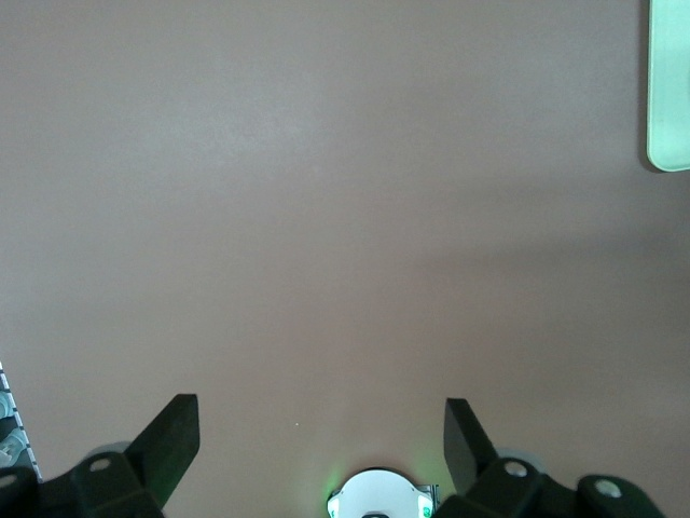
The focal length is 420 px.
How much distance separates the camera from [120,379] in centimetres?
72.5

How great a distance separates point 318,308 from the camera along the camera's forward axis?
66.2 centimetres

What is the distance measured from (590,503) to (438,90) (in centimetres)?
56.3

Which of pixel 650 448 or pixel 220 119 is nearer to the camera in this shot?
pixel 220 119

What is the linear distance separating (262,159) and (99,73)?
264 mm

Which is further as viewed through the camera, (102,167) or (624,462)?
(624,462)

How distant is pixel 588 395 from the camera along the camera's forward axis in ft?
2.175

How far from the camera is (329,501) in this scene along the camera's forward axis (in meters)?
0.753

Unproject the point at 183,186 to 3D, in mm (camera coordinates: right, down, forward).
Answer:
(-249, -117, 630)

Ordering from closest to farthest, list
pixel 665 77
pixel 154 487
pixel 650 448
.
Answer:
pixel 154 487, pixel 665 77, pixel 650 448

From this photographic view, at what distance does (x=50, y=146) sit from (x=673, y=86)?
887mm

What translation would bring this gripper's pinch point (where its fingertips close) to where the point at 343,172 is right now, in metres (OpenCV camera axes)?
(0.003, -0.195, 0.443)

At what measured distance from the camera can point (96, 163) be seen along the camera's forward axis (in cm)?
63.2

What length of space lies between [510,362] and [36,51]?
0.846 meters

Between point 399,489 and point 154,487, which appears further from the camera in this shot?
point 399,489

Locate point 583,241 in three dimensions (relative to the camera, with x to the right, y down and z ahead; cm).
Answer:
(34.3, -3.3, 60.4)

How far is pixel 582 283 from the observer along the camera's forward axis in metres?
0.620

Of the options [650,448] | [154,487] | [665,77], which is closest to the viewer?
[154,487]

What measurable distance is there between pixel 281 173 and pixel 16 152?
0.415 m

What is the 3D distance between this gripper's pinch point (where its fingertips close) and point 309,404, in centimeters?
57.3

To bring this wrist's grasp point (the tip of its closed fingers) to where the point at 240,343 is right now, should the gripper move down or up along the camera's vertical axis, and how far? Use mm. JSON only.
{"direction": "down", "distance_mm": 70}

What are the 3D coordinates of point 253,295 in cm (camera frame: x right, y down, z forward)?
(-15.0, 5.0, 66.6)

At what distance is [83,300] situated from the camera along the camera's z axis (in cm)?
69.2

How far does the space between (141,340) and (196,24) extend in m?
0.498

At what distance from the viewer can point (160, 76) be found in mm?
594

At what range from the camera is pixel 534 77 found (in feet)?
1.825

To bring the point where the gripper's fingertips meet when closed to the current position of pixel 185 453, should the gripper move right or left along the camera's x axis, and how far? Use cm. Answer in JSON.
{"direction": "left", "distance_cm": 4.4}
